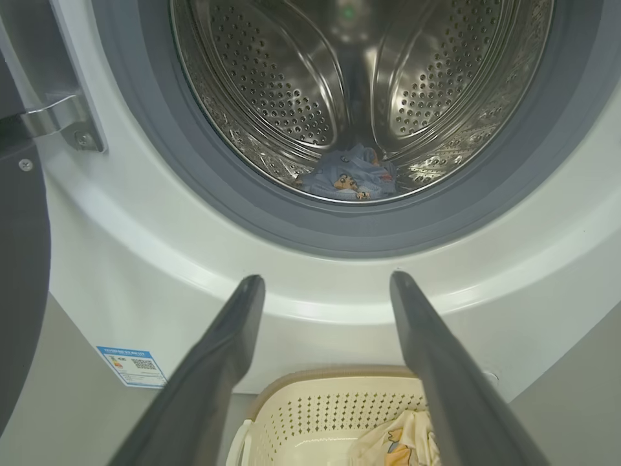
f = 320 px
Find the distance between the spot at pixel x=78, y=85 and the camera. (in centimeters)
20 centimeters

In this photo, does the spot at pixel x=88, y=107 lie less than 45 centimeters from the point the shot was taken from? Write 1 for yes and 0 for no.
1

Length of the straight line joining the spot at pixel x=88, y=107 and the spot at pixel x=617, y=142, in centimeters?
36 centimeters

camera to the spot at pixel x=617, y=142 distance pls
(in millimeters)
204 millimeters

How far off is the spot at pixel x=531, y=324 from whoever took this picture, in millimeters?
329 millimeters

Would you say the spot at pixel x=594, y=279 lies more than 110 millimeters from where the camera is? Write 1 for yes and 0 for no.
1

